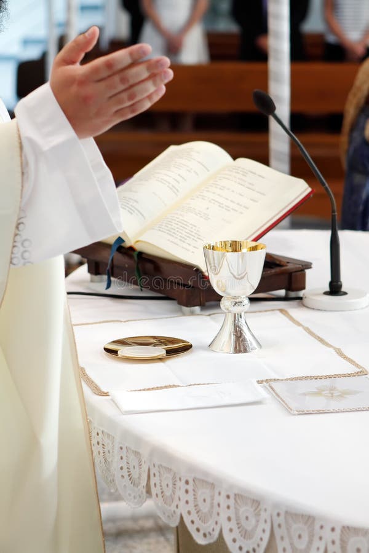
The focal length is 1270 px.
- I'm wondering how far the white folded cloth at pixel (188, 397) is from the silver chalice at pixel (234, 289). Report lengths in metres.
- Roughly 0.21 m.
- In the actual world, the white alb sleeve at pixel (59, 184) is how far from the wooden book stand at pixel (187, 275)? Report lengths in metres.
- It comes to 0.47 m.
- what depth is the wooden book stand at
Report lengths in metres.
- The depth is 2.02 m.
- Find the distance between the open book and the camera. Report lengths in metres.
- It's 2.14 m away.
- Measured from the camera, is the spot at (352, 266) farther than the silver chalice? Write 1 for yes and 0 for no.
- 1
